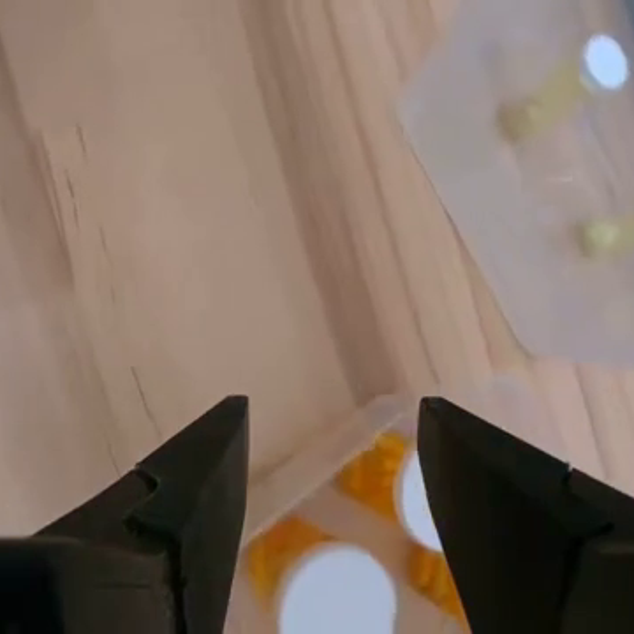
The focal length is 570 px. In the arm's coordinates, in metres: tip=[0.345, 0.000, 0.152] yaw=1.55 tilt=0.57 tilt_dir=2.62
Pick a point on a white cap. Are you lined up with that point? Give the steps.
White cap: at (335, 589)
Going straight down, the gripper lands at: (207, 405)
Offset right in the image ≈ 0.035 m
Offset up in the image ≈ -0.063 m
Image right, in the arm's axes = (cos(yaw), sin(yaw)) = (cos(1.55), sin(1.55)) = (0.021, 1.000)
Image up, in the arm's axes = (-sin(yaw), cos(yaw)) = (-1.000, 0.021)
Move = offset right * image right + offset up * image up = 0.035 * (0.021, 1.000) + (-0.063) * (-1.000, 0.021) = (0.064, 0.034) m
Target = tip + move = (0.345, 0.000) + (0.064, 0.034) = (0.409, 0.034) m
Distance to move = sqrt(0.064^2 + 0.034^2) = 0.072 m
Lined up (within 0.02 m)? 0.072 >= 0.02, so no
